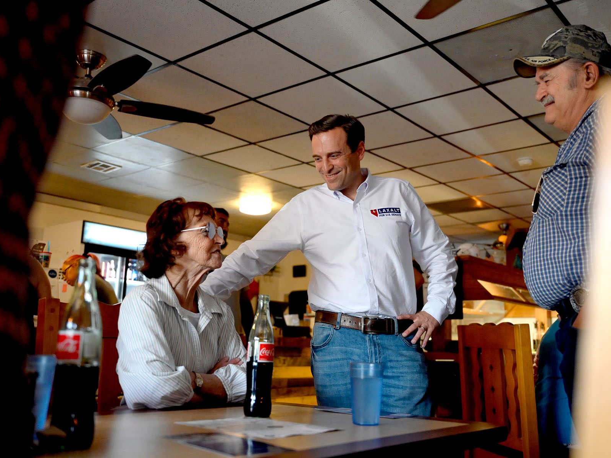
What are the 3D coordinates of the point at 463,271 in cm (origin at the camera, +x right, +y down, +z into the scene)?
(102, 28, 345)

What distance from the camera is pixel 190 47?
3.43 m

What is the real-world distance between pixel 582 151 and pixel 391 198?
2.65 feet

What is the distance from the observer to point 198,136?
16.5ft

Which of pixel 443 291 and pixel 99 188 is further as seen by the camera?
pixel 99 188

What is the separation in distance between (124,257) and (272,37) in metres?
5.65

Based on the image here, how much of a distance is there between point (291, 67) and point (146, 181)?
357 centimetres

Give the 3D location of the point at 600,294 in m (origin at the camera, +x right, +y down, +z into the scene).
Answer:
(0.20, 0.04, 0.36)

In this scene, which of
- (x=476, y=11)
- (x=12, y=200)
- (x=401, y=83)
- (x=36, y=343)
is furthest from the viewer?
(x=401, y=83)

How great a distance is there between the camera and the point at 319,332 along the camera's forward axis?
1.94m

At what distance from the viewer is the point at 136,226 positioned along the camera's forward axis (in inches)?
331

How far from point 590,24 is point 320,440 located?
322 centimetres

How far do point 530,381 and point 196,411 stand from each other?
3.41ft

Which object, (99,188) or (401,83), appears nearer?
(401,83)

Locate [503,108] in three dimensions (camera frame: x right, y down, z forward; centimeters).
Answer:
(158, -96, 427)

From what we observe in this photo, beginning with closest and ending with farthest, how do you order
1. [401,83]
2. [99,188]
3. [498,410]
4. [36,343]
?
[36,343] < [498,410] < [401,83] < [99,188]

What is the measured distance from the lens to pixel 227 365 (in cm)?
165

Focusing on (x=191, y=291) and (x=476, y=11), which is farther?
(x=476, y=11)

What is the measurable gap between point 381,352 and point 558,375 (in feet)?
1.96

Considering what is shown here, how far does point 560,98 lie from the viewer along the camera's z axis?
1612 millimetres

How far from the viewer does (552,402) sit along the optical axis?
5.97 feet

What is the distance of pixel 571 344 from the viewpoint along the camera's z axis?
135 centimetres

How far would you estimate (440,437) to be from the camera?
91 centimetres
